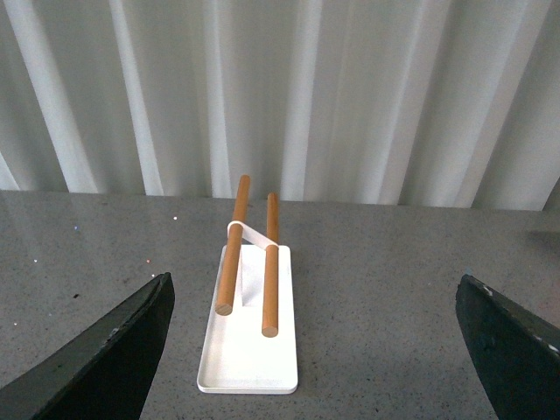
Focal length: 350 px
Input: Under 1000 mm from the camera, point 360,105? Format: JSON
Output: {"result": true}
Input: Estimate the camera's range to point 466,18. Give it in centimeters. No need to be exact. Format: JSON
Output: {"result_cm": 56}
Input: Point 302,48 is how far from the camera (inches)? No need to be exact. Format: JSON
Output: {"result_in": 22}
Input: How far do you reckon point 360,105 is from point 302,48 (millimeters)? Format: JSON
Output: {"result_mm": 157}
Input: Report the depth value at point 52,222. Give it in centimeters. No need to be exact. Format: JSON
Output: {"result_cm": 62}
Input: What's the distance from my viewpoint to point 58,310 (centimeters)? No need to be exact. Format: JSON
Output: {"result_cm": 45}
